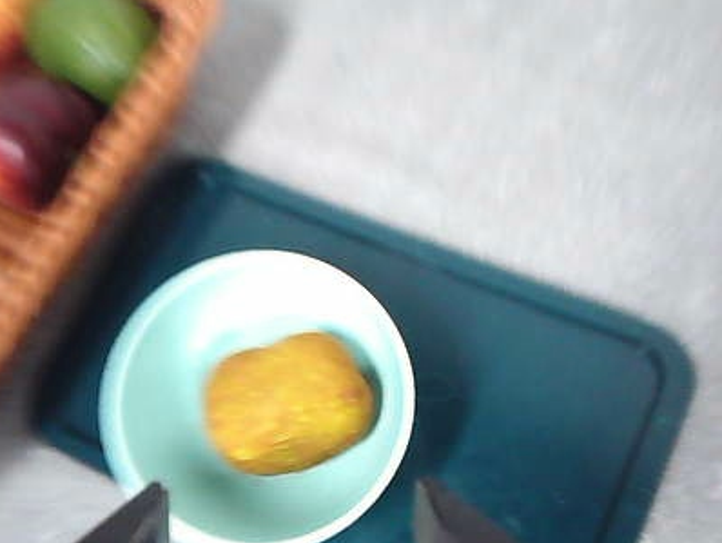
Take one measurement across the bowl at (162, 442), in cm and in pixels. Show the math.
Real span ≈ 12.2 cm
Opposite edges: (151, 296), (365, 511)
Span in pixels = √((365 - 151)² + (511 - 296)²) = 303 px
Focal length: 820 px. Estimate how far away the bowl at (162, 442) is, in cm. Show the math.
Distance from the camera = focal length · real span / span in pixels = 820 · 12.2 / 303 = 33.0 cm
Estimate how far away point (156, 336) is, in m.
0.343
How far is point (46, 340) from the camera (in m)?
0.402
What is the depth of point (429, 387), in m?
0.364
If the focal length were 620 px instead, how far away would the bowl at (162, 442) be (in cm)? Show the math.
Distance from the camera = focal length · real span / span in pixels = 620 · 12.2 / 303 = 25.0 cm
